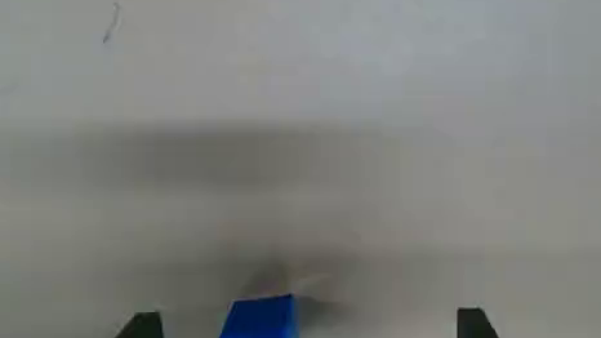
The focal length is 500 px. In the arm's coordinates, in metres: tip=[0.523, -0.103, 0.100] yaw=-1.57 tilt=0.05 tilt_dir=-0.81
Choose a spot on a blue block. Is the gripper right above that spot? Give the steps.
Blue block: at (258, 336)
Where the gripper would land: (319, 233)
Gap right in the image: about -0.026 m
Gap up in the image: about -0.033 m
Image right, in the arm's axes = (cos(yaw), sin(yaw)) = (cos(-1.57), sin(-1.57)) = (0.001, -1.000)
Image up, in the arm's axes = (-sin(yaw), cos(yaw)) = (1.000, 0.001)
Move = gap right * image right + gap up * image up = -0.026 * (0.001, -1.000) + (-0.033) * (1.000, 0.001) = (-0.033, 0.026) m
Goal = tip + move = (0.523, -0.103) + (-0.033, 0.026) = (0.490, -0.077) m
Length of the move = sqrt((-0.033)^2 + 0.026^2) = 0.042 m
Lined up (within 0.02 m)? 0.042 >= 0.02, so no
